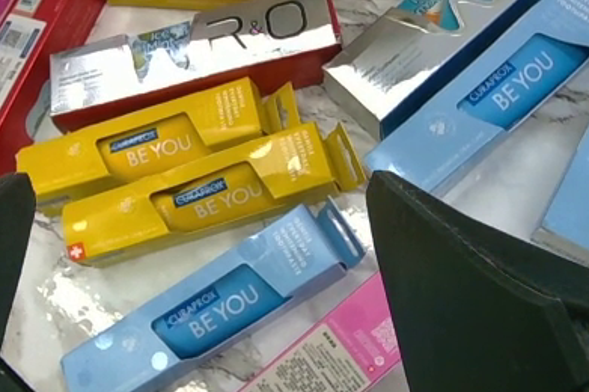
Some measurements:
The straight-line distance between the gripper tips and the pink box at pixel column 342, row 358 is 17.5 cm.
